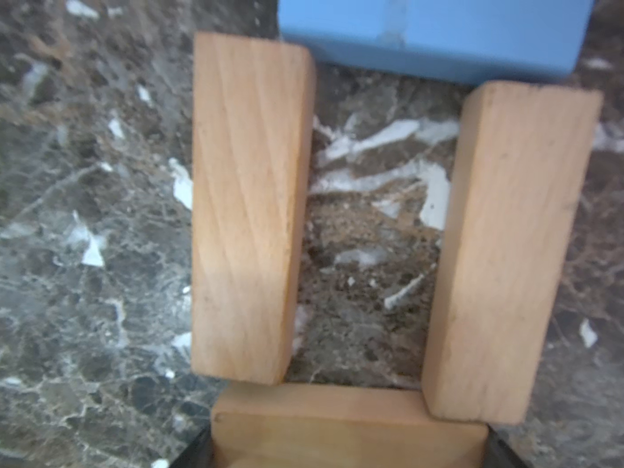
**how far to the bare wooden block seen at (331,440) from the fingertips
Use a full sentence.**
Right now, the bare wooden block seen at (331,440) is 16 mm from the gripper tips.

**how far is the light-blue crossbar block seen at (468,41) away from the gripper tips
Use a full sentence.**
The distance from the fingertips to the light-blue crossbar block seen at (468,41) is 103 mm.

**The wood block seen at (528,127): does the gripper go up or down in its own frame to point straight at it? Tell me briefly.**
Move the gripper up.

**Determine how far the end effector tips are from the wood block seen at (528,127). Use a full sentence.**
The distance from the fingertips to the wood block seen at (528,127) is 93 mm.

